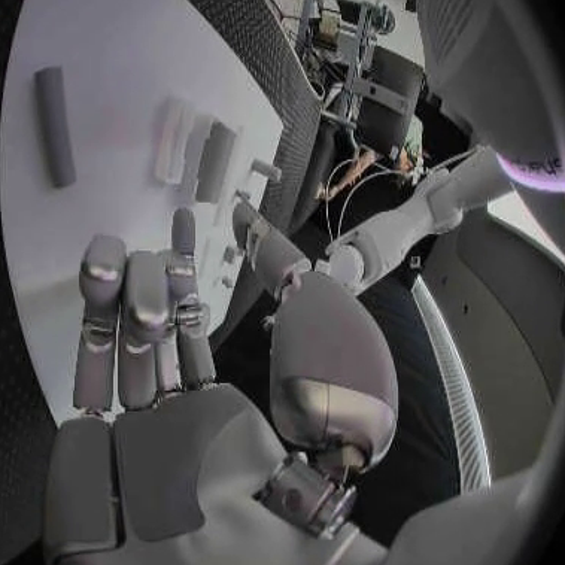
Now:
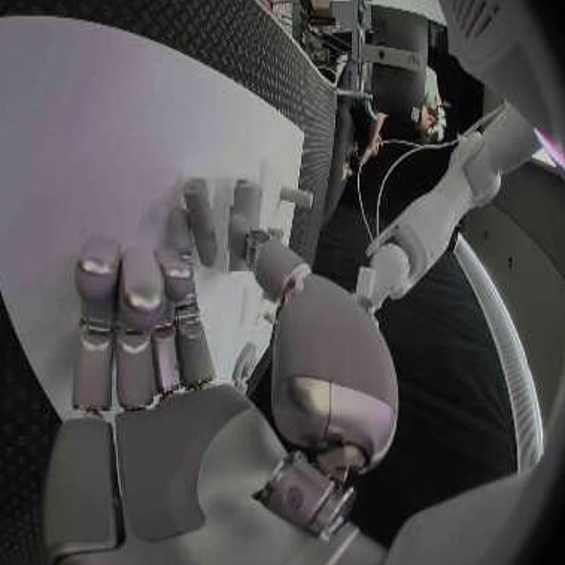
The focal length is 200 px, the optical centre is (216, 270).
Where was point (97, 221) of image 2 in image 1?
[97, 99]
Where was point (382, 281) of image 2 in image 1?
[337, 276]
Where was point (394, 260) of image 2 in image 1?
[350, 261]
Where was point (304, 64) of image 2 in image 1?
[296, 67]
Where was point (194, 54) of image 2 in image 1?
[200, 10]
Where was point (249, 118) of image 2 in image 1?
[236, 84]
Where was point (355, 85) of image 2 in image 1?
[343, 112]
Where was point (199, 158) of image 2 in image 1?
[187, 93]
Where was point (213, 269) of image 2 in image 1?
[182, 199]
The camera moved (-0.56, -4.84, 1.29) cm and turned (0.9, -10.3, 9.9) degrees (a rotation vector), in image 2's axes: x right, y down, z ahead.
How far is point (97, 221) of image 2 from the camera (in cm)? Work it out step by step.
In image 1: (97, 99)
Lens distortion: too large to triangulate
Depth by eye: about 9.1 cm
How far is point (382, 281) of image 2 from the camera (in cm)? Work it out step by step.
In image 1: (337, 276)
Lens distortion: too large to triangulate
Depth by eye: about 30.4 cm
